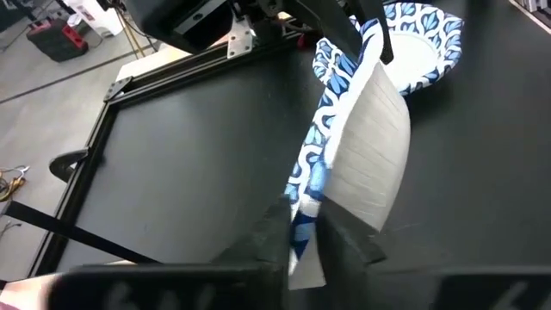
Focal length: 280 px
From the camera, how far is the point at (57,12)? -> ~3.618 meters
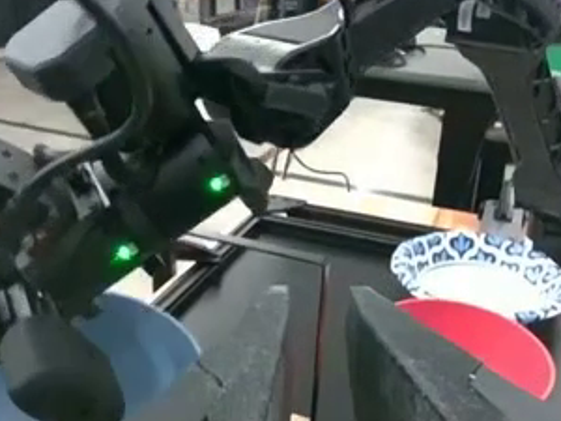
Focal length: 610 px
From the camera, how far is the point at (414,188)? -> ~3.286 meters
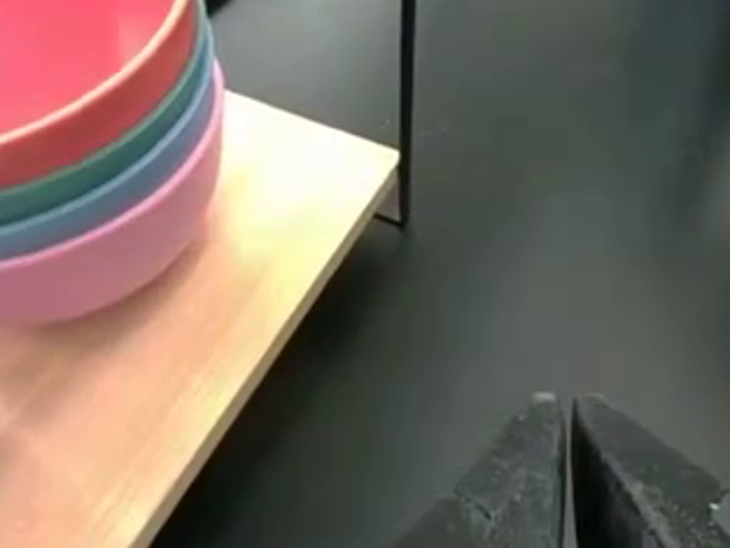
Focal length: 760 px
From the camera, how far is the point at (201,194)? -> ~0.290 meters
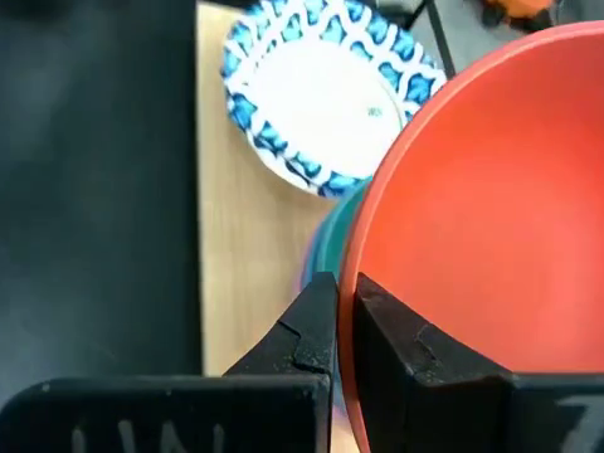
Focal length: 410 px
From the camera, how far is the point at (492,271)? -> ~0.141 meters
